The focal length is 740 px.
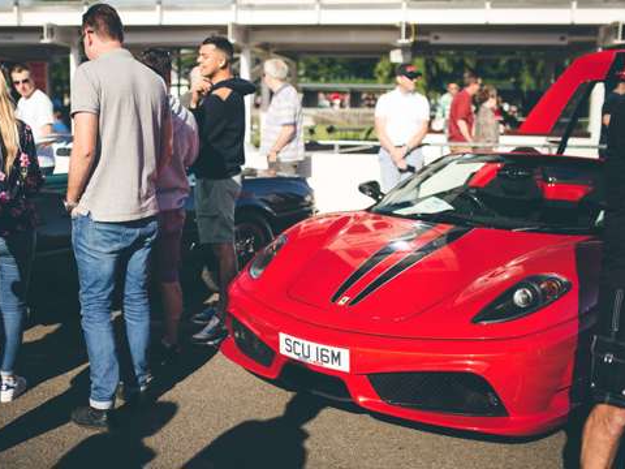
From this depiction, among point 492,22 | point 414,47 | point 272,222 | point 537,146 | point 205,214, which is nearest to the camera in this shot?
point 205,214

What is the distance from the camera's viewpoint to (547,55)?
22.6 metres

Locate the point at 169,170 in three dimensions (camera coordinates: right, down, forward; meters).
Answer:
(-0.79, -0.36, 4.08)

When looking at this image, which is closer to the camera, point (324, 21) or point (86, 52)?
point (86, 52)

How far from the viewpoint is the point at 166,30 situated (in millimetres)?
18979

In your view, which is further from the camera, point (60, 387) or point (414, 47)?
point (414, 47)

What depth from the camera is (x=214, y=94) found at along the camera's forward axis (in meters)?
4.64

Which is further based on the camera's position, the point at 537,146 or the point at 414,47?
the point at 414,47

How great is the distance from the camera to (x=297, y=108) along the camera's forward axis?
7021 millimetres

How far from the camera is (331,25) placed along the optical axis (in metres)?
18.3

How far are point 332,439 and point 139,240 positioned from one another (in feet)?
4.10

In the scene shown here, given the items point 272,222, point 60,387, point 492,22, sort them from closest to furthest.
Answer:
point 60,387, point 272,222, point 492,22

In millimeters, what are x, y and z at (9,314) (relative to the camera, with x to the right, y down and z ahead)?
(-1484, 393, 3582)

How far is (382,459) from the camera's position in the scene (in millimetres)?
3129

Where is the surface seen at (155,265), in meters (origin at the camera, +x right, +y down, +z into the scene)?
(-0.93, 0.18, 4.37)

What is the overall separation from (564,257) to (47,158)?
165 inches

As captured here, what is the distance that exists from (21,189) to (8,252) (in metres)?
0.31

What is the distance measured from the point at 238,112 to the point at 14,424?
2313mm

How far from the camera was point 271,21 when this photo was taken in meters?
17.5

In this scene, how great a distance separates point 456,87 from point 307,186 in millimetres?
6987

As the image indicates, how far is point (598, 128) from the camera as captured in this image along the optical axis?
58.0 feet

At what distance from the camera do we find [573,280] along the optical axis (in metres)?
3.28

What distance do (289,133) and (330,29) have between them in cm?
1255
